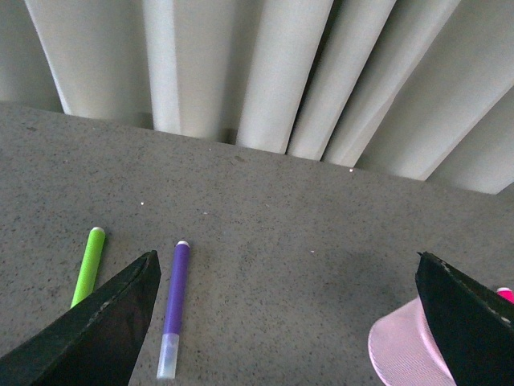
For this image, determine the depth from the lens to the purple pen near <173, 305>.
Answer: 31.1cm
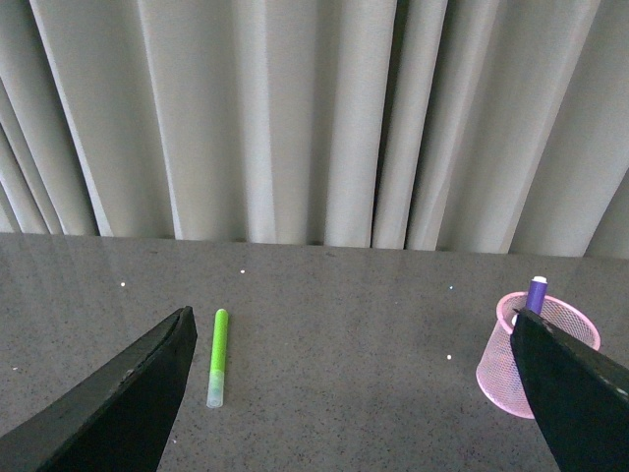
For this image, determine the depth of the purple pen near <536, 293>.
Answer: 39.2cm
